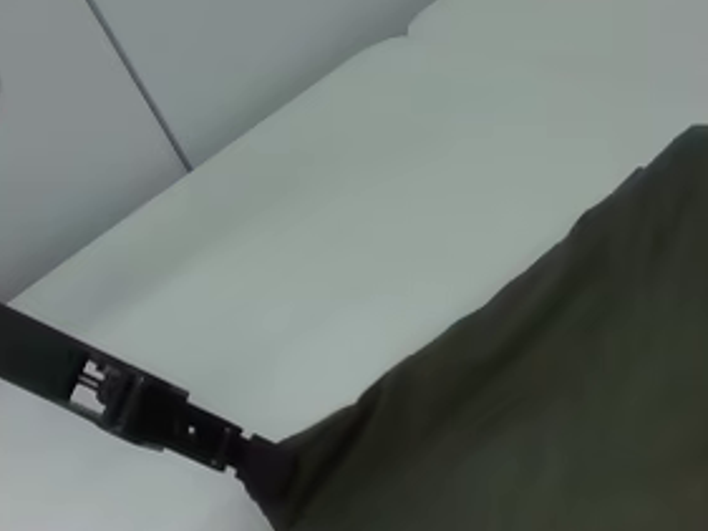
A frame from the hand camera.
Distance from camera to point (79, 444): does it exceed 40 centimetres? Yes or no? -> yes
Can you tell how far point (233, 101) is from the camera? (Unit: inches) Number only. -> 38.8
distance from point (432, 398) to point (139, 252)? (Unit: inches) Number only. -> 12.9
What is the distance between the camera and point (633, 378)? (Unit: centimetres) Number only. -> 57.1
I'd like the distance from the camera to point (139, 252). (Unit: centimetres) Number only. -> 89.6
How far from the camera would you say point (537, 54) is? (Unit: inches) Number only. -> 33.9
